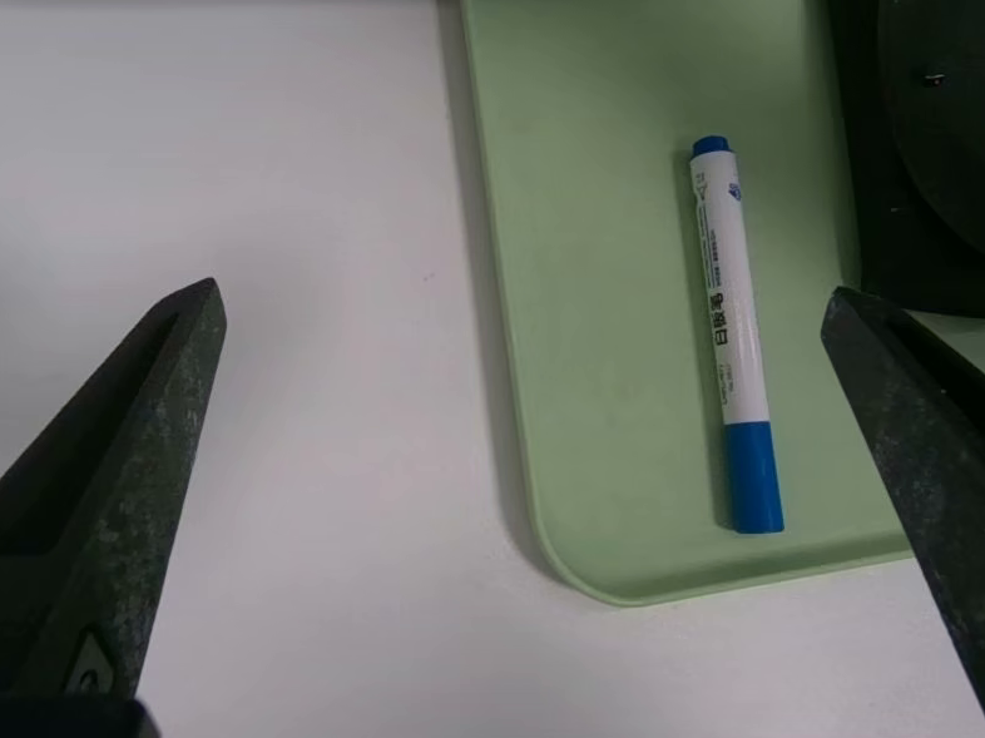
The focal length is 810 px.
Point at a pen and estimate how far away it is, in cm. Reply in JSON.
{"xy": [724, 248], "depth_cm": 29.0}
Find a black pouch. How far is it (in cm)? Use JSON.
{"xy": [958, 198], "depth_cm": 29.5}
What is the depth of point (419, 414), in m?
0.274
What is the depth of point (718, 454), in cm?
29.0
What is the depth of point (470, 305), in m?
0.285
